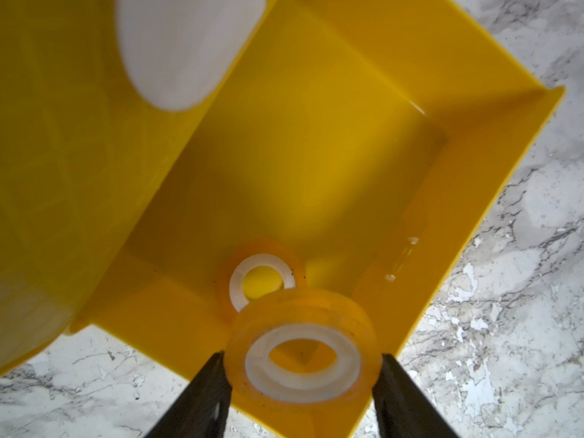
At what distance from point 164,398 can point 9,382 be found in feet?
0.31

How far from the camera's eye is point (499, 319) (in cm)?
17.6

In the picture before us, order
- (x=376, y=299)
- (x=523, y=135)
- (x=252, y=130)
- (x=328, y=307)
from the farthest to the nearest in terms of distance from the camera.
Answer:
(x=252, y=130), (x=376, y=299), (x=523, y=135), (x=328, y=307)

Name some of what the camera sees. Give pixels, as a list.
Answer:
- drawer (443, 188)
- orange transparent tape roll (307, 310)

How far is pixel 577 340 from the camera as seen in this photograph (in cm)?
17.8

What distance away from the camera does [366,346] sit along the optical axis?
75 mm

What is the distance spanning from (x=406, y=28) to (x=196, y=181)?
0.451 feet

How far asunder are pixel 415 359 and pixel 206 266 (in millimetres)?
155

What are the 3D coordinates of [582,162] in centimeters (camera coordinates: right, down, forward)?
(21.4, -3.9, 17.8)

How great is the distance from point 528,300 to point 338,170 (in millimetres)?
166

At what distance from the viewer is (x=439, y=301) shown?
0.570ft

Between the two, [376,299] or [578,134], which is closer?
[376,299]

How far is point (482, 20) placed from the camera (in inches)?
6.88

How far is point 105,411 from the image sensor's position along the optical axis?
164mm

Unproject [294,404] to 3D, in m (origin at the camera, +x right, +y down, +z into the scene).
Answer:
(0.001, 0.060, 0.086)

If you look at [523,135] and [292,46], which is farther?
[292,46]

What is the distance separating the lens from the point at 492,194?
0.10m

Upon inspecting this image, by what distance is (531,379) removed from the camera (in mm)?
177
